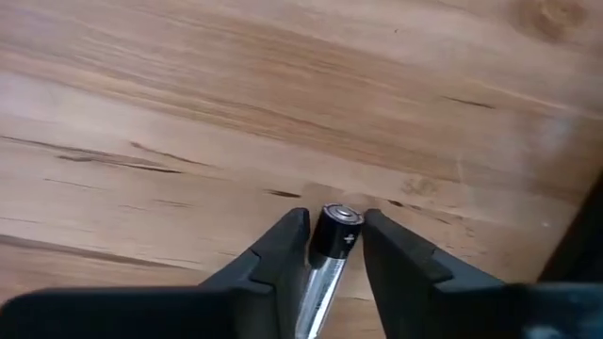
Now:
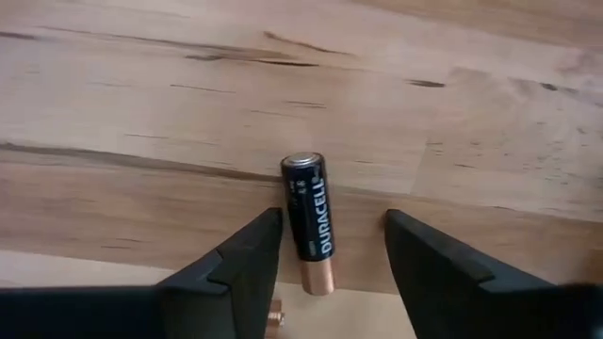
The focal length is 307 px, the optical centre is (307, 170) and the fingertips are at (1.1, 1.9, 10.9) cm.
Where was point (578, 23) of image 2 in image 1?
[415, 154]
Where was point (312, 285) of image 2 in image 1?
out of view
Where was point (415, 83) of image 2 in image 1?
[272, 192]
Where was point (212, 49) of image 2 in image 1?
[82, 152]
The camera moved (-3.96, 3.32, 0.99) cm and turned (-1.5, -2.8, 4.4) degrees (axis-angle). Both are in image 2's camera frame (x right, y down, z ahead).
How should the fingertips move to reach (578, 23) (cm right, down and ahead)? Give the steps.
In image 1: (415, 154)
Lens distortion: small
Corrected for the turn = (415, 154) rotated by (1.5, 2.8, -4.4) degrees = (430, 137)
Parallax in x = 430 - 578 = -148 px
Pixels from centre = 430 - 307 = 123 px
Depth = (focal length * move right - pixels from centre * move ahead) / parallax = (307 * (-3.96) - 123 * 0.99) / (-148) = (-1215.72 - 121.77) / (-148) = -1337.49 / (-148) = 9.0 cm
Right of the camera = (x - centre x) * depth / focal length = (578 - 307) * 9.0 / 307 = 7.9 cm
Down from the camera = (y - centre y) * depth / focal length = (23 - 170) * 9.0 / 307 = -4.3 cm
Offset = (right, down, depth) - fingertips = (7.9, -4.3, 9.0) - (1.1, 1.9, 10.9) = (6.8, -6.2, -1.9) cm
Between the fingers? no
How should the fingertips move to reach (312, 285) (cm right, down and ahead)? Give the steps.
In image 1: out of view, so can't triangulate
Depth by eye: about 10.7 cm
Right of the camera = (x - centre x) * depth / focal length = (312 - 307) * 10.7 / 307 = 0.2 cm
Down from the camera = (y - centre y) * depth / focal length = (285 - 170) * 10.7 / 307 = 4.0 cm
Offset = (right, down, depth) - fingertips = (0.2, 4.0, 10.7) - (1.1, 1.9, 10.9) = (-0.9, 2.1, -0.2) cm
Between the fingers? no
